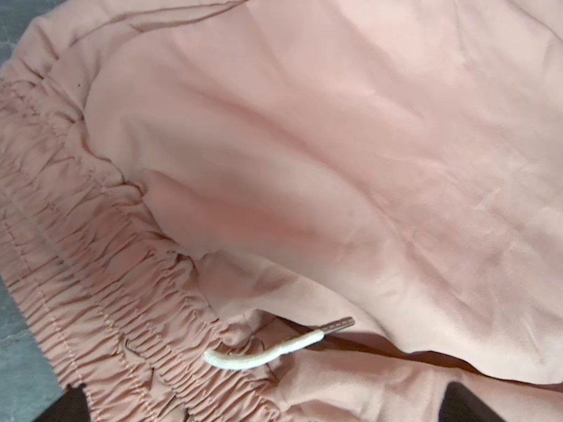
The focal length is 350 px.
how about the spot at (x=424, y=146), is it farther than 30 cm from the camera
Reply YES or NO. NO
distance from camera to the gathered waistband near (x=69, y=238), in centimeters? About 14.5 cm
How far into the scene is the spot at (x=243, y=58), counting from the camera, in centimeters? About 19.2 cm
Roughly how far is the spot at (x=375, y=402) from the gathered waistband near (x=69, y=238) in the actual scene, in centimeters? About 14.6 cm
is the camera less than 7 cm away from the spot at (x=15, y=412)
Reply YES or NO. NO
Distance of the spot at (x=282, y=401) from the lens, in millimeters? About 155 mm
